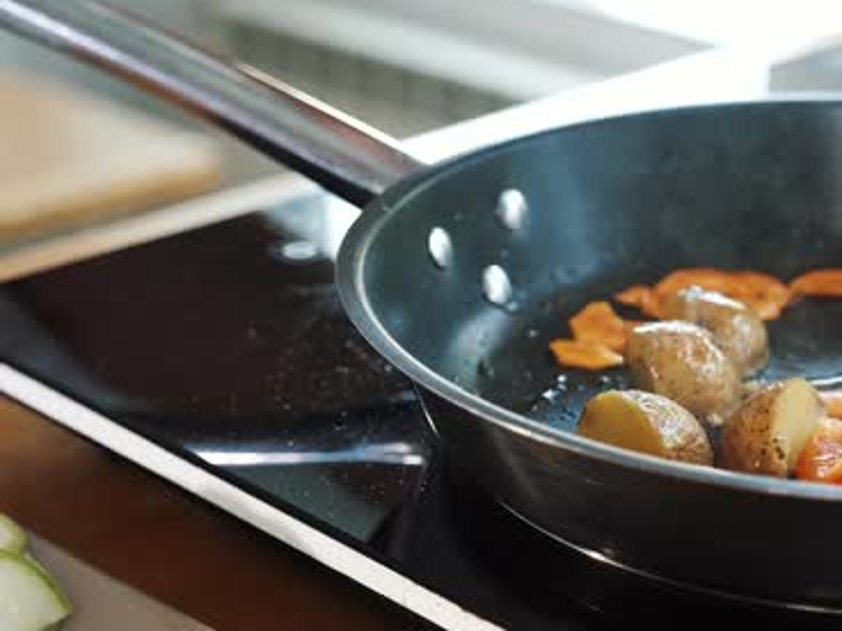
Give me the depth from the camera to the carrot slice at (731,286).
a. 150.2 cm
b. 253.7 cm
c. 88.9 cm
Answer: c.
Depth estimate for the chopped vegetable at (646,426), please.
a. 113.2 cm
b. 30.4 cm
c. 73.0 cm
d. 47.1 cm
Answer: c.
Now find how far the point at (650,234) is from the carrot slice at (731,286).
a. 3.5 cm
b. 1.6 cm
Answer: a.
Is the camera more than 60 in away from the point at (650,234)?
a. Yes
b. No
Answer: b.
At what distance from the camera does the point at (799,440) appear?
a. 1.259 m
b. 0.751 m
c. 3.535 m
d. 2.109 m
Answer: b.
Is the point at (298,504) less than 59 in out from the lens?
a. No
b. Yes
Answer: b.
